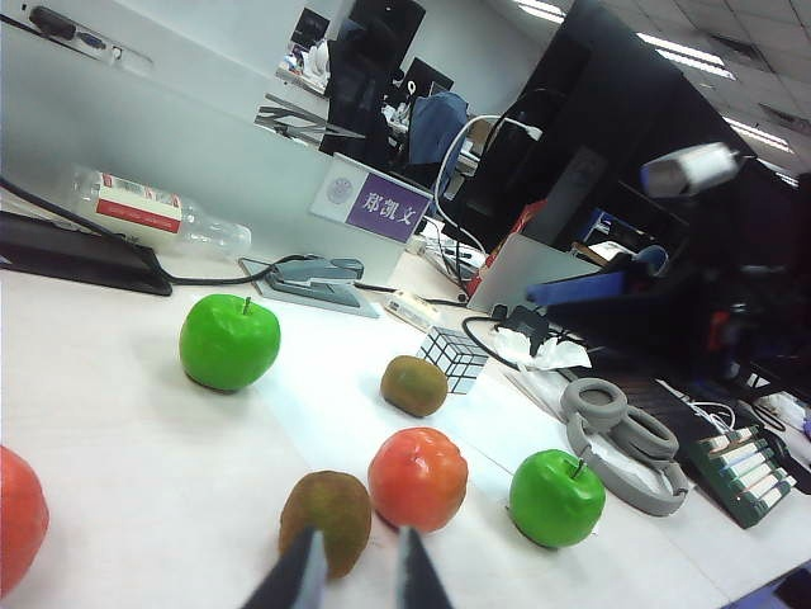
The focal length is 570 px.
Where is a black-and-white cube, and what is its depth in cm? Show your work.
Location: (449, 349)
Endpoints: (427, 335), (475, 379)
Size in the image = √((475 - 427)² + (379 - 335)²) = 65 px
Actual size ≈ 8.0 cm
Distance from the camera = focal length · actual size / size in the image = 570 · 8.0 / 65 = 70.2 cm
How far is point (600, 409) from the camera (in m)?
0.784
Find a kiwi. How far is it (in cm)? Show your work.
Location: (331, 501)
Endpoints: (288, 499), (366, 539)
Size in the image = √((366 - 288)² + (539 - 499)²) = 88 px
Actual size ≈ 5.5 cm
Distance from the camera = focal length · actual size / size in the image = 570 · 5.5 / 88 = 35.6 cm
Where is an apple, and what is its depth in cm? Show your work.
Location: (555, 494)
Endpoints: (534, 541), (576, 457)
Size in the image = √((576 - 534)² + (541 - 457)²) = 94 px
Actual size ≈ 8.4 cm
Distance from the camera = focal length · actual size / size in the image = 570 · 8.4 / 94 = 50.9 cm
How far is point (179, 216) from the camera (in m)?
0.630
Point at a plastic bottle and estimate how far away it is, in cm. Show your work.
Location: (159, 221)
Endpoints: (70, 193), (248, 247)
Size in the image = √((248 - 70)² + (247 - 193)²) = 186 px
Actual size ≈ 19.8 cm
Distance from the camera = focal length · actual size / size in the image = 570 · 19.8 / 186 = 60.7 cm
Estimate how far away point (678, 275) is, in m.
0.319
